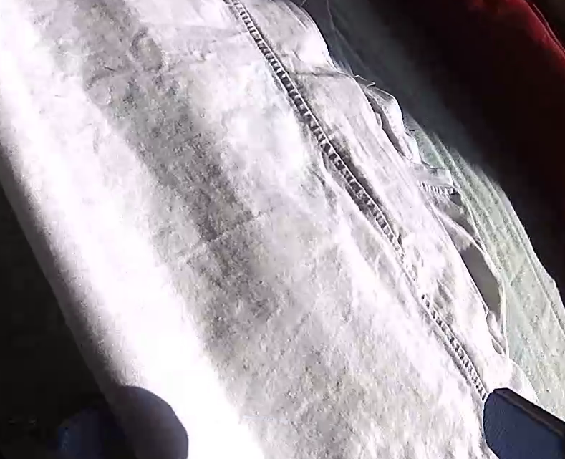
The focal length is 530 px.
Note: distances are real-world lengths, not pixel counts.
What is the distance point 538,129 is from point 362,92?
0.263m

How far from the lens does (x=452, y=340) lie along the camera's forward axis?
27.4cm

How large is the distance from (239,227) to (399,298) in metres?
0.099

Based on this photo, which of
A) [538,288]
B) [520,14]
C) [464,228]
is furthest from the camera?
[520,14]

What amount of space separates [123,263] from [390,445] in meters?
0.129

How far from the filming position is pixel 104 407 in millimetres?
120

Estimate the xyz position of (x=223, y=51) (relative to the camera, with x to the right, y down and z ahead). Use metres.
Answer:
(-0.031, -0.090, 0.259)

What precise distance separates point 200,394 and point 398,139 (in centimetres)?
24.6

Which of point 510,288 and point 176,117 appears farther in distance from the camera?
point 510,288

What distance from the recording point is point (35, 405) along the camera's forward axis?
4.46 inches

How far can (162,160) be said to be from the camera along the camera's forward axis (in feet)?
0.623

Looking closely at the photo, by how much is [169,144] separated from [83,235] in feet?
0.211

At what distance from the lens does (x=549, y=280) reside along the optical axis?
44.6cm

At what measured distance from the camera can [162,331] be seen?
0.486ft

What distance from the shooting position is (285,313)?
192mm

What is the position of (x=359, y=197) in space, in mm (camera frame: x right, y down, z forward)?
(40, -17, 277)

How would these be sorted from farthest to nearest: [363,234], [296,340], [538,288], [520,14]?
1. [520,14]
2. [538,288]
3. [363,234]
4. [296,340]

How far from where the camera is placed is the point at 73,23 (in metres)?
0.193

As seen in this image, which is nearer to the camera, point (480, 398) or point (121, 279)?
point (121, 279)

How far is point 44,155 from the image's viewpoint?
148mm

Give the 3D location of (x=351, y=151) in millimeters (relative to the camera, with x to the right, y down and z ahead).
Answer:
(38, -44, 294)
